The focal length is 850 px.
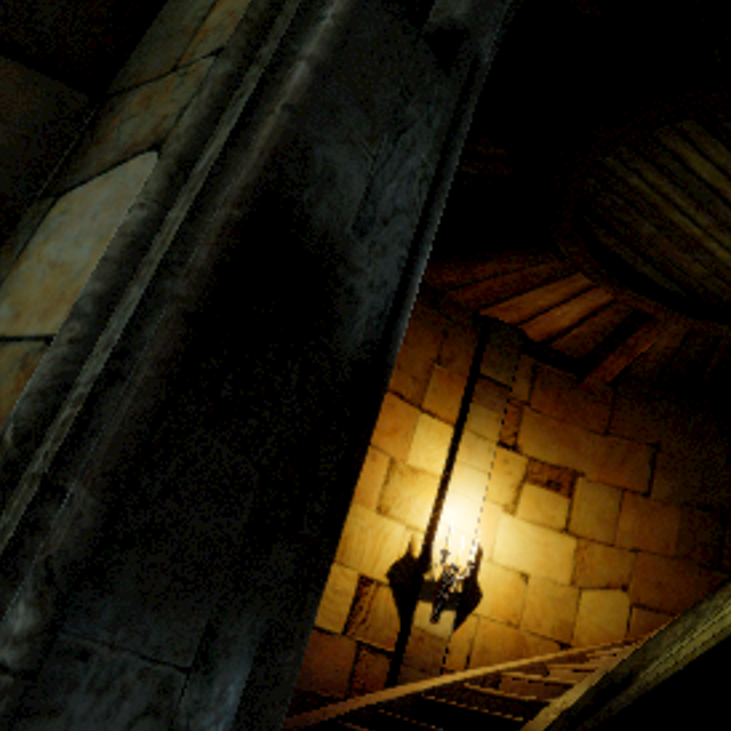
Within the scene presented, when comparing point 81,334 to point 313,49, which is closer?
point 81,334

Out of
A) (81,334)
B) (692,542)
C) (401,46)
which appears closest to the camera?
(81,334)

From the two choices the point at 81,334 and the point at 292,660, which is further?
the point at 292,660

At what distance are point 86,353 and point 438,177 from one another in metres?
1.06

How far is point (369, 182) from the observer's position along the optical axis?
1.98 metres

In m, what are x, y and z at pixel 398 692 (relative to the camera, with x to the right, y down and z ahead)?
(0.35, 3.21, 8.79)

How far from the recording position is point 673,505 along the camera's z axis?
401 inches

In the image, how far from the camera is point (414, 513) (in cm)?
963

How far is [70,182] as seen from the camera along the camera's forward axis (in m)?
2.25

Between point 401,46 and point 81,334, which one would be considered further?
point 401,46

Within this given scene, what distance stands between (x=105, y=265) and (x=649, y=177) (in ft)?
19.3

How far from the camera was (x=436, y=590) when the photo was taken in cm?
939

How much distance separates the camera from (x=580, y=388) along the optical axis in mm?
10637

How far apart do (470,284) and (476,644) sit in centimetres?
399

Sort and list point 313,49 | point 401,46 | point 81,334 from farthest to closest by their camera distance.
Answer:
1. point 401,46
2. point 313,49
3. point 81,334

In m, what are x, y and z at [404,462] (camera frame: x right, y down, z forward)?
(0.45, 1.05, 9.66)

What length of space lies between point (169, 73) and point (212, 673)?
152 centimetres

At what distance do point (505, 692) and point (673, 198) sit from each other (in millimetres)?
5225

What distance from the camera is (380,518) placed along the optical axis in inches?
370

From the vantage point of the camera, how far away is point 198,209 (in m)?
1.67

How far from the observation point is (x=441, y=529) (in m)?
9.58

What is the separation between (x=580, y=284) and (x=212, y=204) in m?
7.86

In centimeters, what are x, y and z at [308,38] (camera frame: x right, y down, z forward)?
(-12, -72, 181)
